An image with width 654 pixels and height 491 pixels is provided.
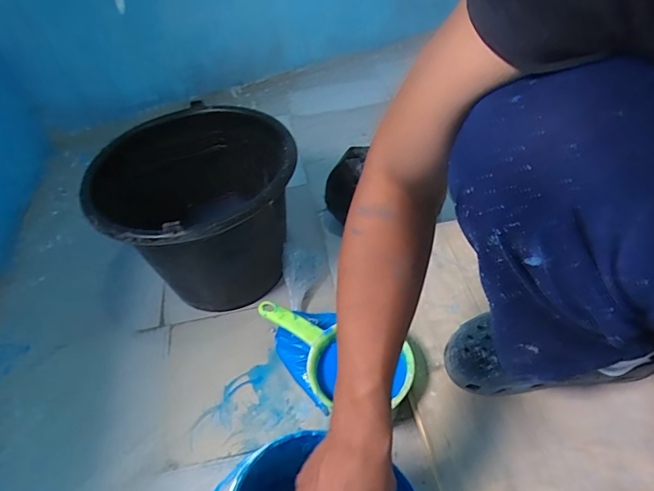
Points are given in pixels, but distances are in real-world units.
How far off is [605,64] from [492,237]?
113mm

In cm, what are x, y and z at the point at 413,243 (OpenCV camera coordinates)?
(7.5, -0.2, 37.0)

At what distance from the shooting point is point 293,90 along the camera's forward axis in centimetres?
132.3

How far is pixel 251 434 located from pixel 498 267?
467mm

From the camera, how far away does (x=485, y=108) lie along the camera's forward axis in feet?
0.85

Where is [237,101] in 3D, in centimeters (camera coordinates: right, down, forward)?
(-28.4, -45.6, 135.4)

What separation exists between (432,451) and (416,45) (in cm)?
119.5

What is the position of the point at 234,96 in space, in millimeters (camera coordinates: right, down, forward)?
(-287, -462, 1329)

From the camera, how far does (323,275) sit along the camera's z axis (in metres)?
0.80

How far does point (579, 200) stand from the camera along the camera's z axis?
0.736ft

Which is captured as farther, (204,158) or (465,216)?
(204,158)

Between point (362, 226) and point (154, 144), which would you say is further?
point (154, 144)

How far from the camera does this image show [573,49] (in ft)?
0.72

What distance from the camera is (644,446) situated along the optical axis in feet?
1.65

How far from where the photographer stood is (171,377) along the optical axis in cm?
70.3

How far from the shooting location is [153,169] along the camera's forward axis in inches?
30.78

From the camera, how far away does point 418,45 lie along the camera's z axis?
133.5cm

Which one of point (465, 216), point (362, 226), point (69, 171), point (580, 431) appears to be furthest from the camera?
point (69, 171)

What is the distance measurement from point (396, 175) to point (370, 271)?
8.1 centimetres

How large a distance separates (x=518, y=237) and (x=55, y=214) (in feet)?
3.50

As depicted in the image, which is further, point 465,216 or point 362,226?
point 362,226

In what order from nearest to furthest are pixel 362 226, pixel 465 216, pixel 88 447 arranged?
1. pixel 465 216
2. pixel 362 226
3. pixel 88 447

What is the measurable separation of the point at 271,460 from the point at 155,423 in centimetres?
31.3
